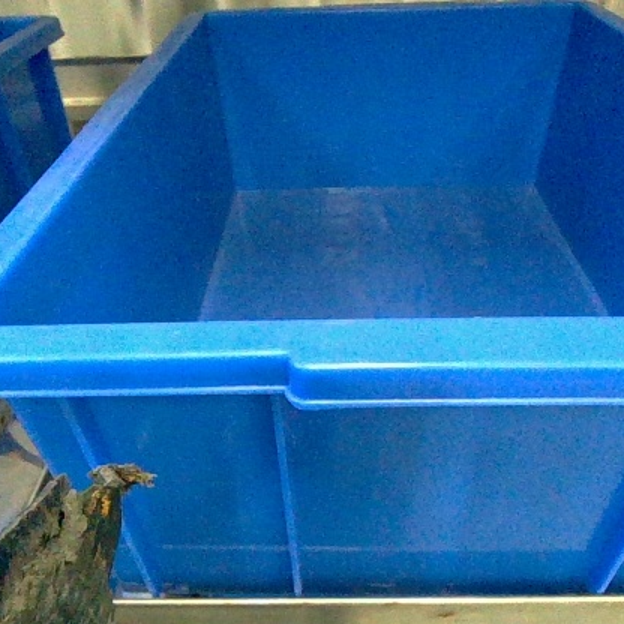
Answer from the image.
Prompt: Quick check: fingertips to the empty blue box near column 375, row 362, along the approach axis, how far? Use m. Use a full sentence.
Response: The along-axis distance from the fingertips to the empty blue box near column 375, row 362 works out to 0.06 meters.

